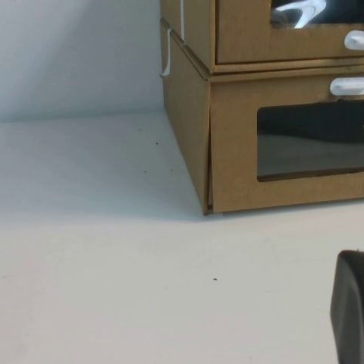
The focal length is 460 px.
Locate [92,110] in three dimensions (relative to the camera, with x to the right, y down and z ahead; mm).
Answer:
(-136, -109, 708)

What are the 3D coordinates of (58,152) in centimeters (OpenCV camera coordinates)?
(-15.9, -3.8, 59.6)

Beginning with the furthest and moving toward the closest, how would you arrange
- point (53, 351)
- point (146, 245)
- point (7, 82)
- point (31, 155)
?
point (7, 82) > point (31, 155) > point (146, 245) > point (53, 351)

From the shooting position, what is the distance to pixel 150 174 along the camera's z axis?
21.13 inches

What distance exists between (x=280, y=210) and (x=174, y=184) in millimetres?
123

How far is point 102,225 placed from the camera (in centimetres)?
44.6

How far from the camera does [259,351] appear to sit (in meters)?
0.310

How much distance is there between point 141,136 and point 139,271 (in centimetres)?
28.9

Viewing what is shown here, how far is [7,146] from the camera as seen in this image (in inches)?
24.10

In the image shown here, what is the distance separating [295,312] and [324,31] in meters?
0.229

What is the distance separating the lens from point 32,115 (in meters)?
0.695

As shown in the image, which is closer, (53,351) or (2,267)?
(53,351)

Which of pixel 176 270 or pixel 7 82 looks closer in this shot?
pixel 176 270

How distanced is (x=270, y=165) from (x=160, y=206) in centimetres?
12.0

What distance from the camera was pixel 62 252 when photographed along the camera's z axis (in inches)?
16.10

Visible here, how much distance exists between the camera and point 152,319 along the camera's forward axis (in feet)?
1.105

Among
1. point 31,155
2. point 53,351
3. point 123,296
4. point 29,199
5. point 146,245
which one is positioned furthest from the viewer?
point 31,155

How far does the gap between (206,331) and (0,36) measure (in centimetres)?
51.1

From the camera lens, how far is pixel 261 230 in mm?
434

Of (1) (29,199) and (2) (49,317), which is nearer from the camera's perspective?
(2) (49,317)

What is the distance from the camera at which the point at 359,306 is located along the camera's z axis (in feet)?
0.291

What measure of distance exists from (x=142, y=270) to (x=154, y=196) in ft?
0.402

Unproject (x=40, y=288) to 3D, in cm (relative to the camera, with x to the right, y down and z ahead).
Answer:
(-11.2, 8.5, 36.8)
